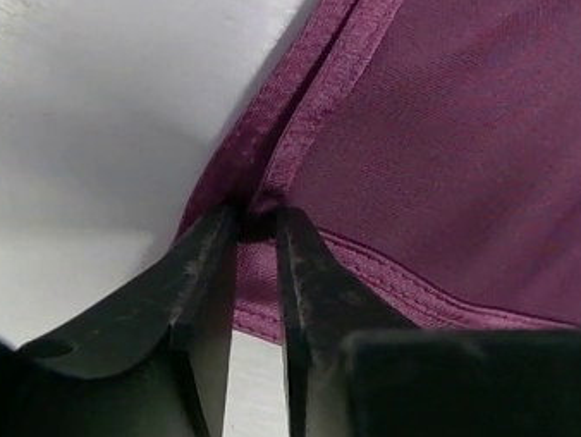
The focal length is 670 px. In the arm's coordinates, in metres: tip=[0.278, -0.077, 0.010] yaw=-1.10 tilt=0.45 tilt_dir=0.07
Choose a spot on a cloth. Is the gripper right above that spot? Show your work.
Cloth: at (542, 114)
Where the gripper would land: (255, 218)
Gap right in the picture ~ 0.065 m
Gap up in the picture ~ 0.020 m
Picture right, in the arm's axes = (cos(yaw), sin(yaw)) = (cos(-1.10), sin(-1.10)) = (0.454, -0.891)
Picture up, in the arm's axes = (-sin(yaw), cos(yaw)) = (0.891, 0.454)
Move = gap right * picture right + gap up * picture up = 0.065 * (0.454, -0.891) + 0.020 * (0.891, 0.454) = (0.047, -0.049) m
Target = tip + move = (0.278, -0.077) + (0.047, -0.049) = (0.325, -0.126) m
Length of the move = sqrt(0.047**2 + (-0.049)**2) = 0.068 m
Lined up (within 0.02 m)? 0.068 >= 0.02, so no
